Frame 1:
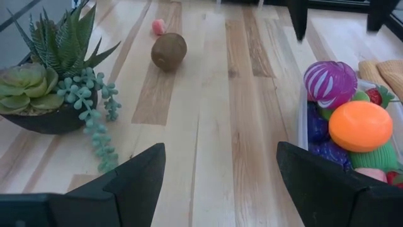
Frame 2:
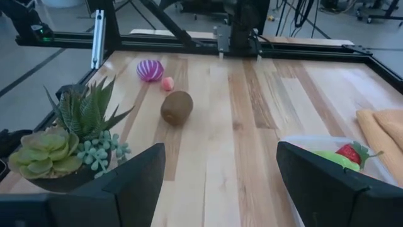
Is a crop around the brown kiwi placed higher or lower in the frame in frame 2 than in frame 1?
Lower
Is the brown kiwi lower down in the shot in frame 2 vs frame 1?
Yes
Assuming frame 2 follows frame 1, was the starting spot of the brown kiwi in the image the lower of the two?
No
